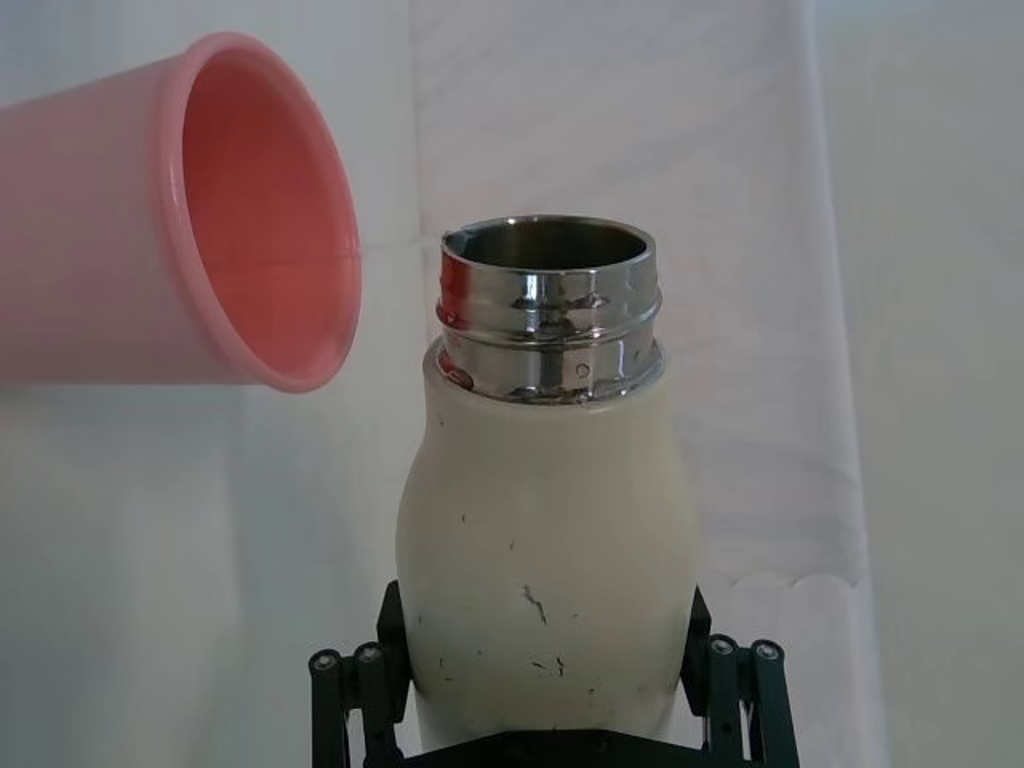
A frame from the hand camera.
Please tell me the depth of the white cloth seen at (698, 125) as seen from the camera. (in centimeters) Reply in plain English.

42.7cm.

